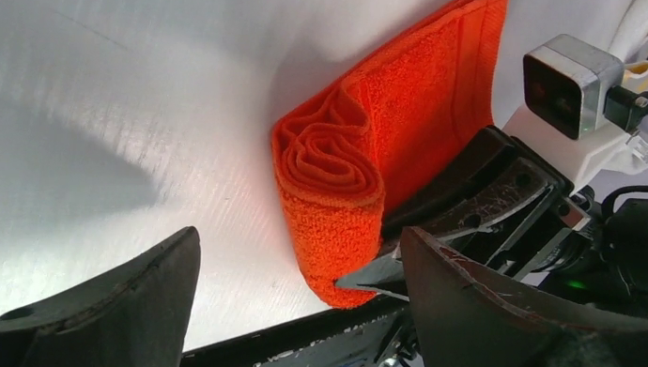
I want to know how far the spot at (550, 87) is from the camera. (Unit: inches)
8.6 inches
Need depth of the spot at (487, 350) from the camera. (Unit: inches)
3.2 inches
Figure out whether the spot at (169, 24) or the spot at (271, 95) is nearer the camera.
the spot at (169, 24)
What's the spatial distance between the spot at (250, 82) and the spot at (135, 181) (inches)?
2.2 inches
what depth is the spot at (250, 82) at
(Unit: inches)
6.0 inches
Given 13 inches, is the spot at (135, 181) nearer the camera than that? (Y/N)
Y
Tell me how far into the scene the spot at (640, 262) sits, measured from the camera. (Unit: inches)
9.4 inches
